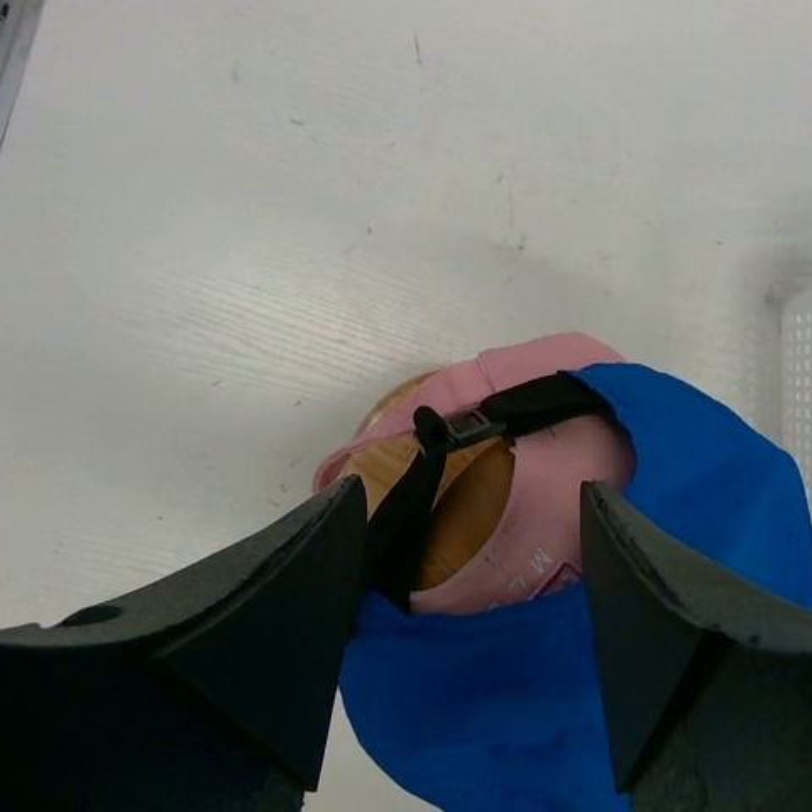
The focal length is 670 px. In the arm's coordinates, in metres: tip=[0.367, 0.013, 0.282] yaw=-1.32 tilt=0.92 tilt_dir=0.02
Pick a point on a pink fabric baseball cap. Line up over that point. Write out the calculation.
Pink fabric baseball cap: at (528, 559)
Spot straight below the gripper: (436, 471)
Error right in the image ≈ 0.025 m
Error up in the image ≈ -0.025 m
Image right, in the arm's axes = (cos(yaw), sin(yaw)) = (cos(-1.32), sin(-1.32)) = (0.248, -0.969)
Image up, in the arm's axes = (-sin(yaw), cos(yaw)) = (0.969, 0.248)
Move = error right × image right + error up × image up = 0.025 × (0.248, -0.969) + (-0.025) × (0.969, 0.248) = (-0.018, -0.030) m
Target = tip + move = (0.367, 0.013) + (-0.018, -0.030) = (0.349, -0.017) m
Length of the move = √((-0.018)² + (-0.030)²) = 0.035 m
Lined up to begin with (within 0.02 m)? 0.035 ≥ 0.02, so no
